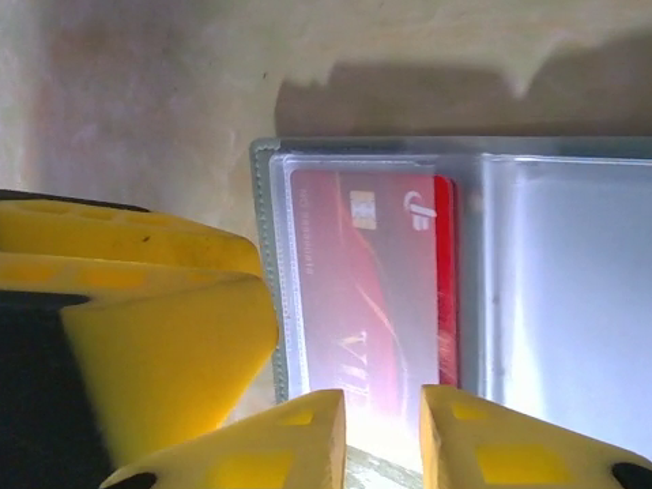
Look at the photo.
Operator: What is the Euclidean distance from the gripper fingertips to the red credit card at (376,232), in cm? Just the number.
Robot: 6.2
